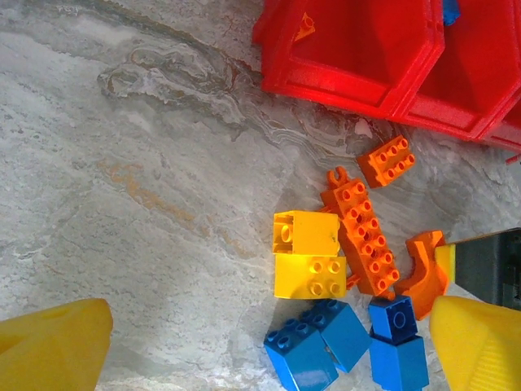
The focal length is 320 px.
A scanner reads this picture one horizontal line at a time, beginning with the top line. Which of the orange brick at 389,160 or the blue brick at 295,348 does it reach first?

the orange brick

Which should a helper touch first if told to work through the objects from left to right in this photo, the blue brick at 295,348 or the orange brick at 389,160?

the blue brick

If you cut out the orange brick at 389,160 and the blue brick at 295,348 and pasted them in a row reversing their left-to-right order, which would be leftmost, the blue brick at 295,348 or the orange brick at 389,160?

the orange brick

